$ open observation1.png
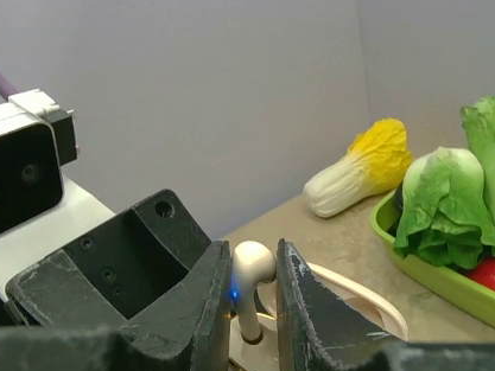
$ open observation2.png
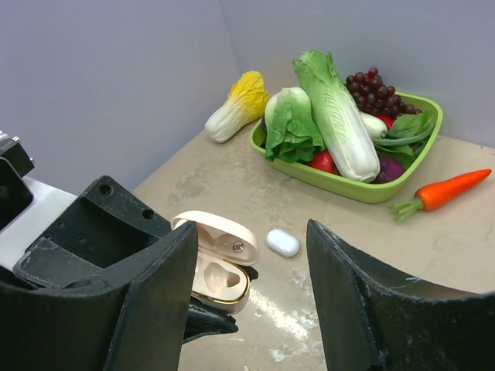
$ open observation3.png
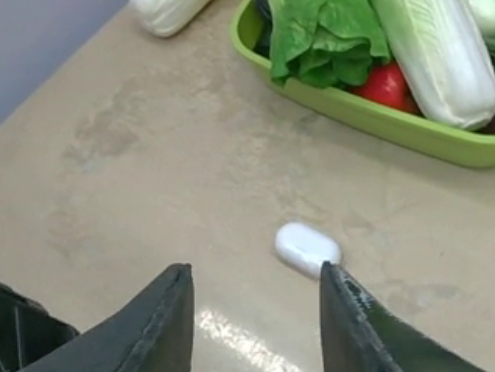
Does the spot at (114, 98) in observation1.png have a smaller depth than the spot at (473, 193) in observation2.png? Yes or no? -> No
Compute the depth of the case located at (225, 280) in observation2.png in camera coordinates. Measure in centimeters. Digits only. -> 16.4
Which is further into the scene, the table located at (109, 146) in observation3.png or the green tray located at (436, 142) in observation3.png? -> table
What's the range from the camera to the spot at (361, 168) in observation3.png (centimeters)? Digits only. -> 63.2
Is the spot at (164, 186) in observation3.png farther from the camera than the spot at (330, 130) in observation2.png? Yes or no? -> Yes
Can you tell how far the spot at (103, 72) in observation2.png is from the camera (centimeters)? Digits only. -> 67.2
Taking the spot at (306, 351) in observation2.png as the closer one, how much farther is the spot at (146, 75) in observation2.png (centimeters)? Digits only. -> 29.9
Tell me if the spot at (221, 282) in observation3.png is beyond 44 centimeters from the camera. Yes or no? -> Yes
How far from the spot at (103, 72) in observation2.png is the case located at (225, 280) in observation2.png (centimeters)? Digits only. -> 67.5
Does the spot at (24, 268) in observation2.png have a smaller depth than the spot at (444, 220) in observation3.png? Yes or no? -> Yes
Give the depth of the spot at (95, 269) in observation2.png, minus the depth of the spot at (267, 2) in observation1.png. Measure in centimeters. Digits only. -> -60.8
